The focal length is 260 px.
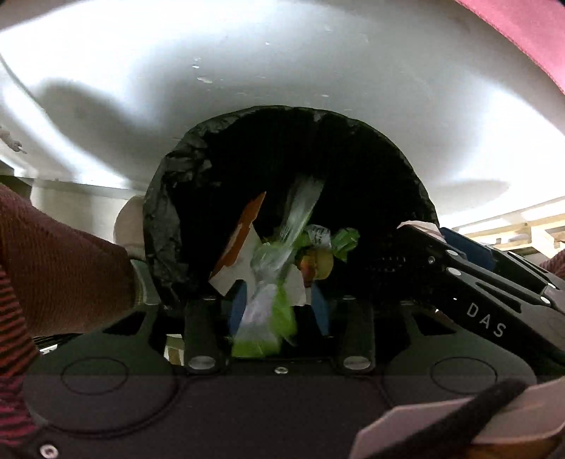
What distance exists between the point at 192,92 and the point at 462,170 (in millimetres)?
373

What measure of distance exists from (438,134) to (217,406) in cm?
31.9

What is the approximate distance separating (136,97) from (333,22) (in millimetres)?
219

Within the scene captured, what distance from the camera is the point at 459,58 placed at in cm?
14.4

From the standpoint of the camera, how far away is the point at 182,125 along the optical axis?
0.292m

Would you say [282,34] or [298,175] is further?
[298,175]

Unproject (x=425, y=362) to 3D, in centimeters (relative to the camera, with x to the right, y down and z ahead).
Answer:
(3.8, 3.6, 5.4)

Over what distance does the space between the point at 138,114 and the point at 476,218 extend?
0.698 m

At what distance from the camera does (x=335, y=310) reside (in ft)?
0.317

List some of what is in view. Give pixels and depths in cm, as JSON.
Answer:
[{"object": "black liner", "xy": [166, 219], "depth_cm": 20.4}]

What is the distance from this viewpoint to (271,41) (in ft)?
0.558

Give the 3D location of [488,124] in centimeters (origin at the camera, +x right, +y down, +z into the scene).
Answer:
(23.1, -10.9, 20.9)

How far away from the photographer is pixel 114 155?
1.231ft

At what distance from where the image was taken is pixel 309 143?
0.287 meters

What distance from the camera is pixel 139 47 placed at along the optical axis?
0.549 ft

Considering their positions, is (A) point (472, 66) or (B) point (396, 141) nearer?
(A) point (472, 66)

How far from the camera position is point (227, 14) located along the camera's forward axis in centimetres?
14.3

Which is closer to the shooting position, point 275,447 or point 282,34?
point 275,447
